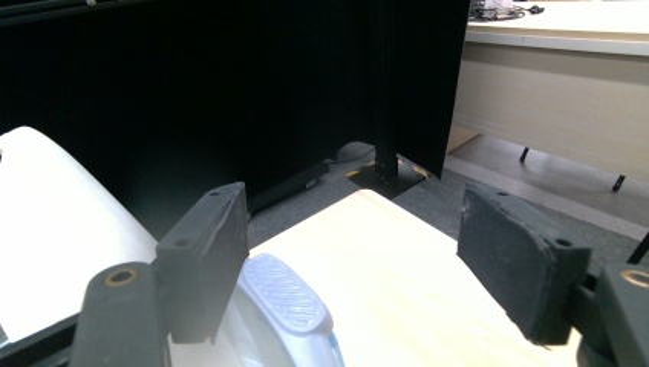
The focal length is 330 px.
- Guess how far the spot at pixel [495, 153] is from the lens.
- Looks like 1898 mm.
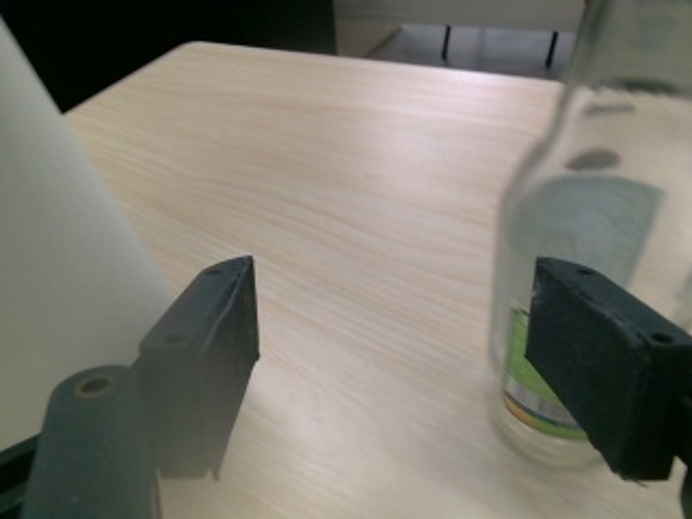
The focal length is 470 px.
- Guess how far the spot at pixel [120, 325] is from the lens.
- Looks like 239 mm.
